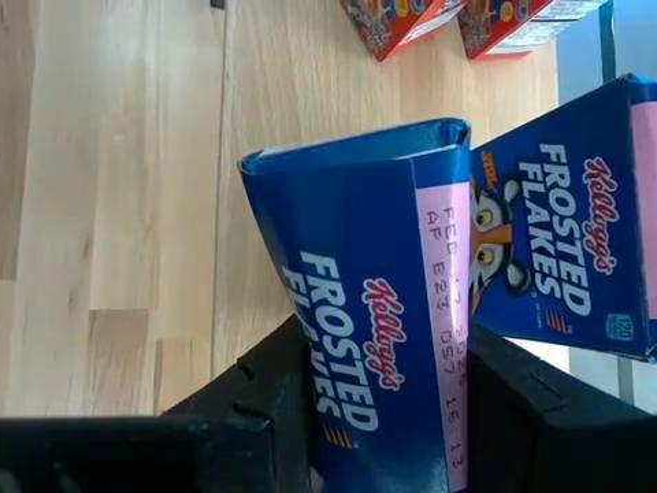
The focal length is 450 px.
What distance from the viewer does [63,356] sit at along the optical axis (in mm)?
299

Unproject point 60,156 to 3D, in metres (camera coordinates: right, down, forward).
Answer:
(-0.186, -0.062, 0.310)

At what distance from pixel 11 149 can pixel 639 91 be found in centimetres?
35.0

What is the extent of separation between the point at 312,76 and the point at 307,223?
0.162 metres

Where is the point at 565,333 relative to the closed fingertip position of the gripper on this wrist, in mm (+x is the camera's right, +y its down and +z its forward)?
(58, 8, 22)

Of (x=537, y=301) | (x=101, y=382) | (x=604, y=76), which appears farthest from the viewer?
(x=604, y=76)

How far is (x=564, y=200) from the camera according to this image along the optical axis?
0.431 ft

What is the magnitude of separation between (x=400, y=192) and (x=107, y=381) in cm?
30.3

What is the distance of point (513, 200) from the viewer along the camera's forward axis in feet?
0.497

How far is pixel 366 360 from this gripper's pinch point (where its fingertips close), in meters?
0.033

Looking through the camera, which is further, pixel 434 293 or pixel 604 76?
pixel 604 76

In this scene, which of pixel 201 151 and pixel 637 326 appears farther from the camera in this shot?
pixel 201 151

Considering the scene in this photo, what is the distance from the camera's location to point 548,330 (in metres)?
0.137

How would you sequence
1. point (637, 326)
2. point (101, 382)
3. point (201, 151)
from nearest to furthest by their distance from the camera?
point (637, 326) < point (101, 382) < point (201, 151)

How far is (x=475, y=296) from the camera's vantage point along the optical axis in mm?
172

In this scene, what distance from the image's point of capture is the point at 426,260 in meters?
0.073

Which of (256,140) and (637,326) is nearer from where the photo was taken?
(637,326)

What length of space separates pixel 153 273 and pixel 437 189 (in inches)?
11.41

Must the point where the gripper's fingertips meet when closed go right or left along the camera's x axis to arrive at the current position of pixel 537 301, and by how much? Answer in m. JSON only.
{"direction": "right", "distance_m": 0.054}

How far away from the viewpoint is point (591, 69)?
1.701 metres

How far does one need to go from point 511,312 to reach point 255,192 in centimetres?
11.3

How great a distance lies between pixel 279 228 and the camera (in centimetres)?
7.6

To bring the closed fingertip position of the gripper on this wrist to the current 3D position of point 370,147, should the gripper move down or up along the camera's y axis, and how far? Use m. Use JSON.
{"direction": "up", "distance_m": 0.035}

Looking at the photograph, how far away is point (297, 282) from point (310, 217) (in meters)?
0.012

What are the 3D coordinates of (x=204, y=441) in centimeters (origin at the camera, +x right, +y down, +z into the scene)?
(-1.1, 1.7, 3.9)

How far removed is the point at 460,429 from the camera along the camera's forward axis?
7.9 cm

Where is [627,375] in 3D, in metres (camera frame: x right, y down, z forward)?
(1.111, 0.480, 1.605)
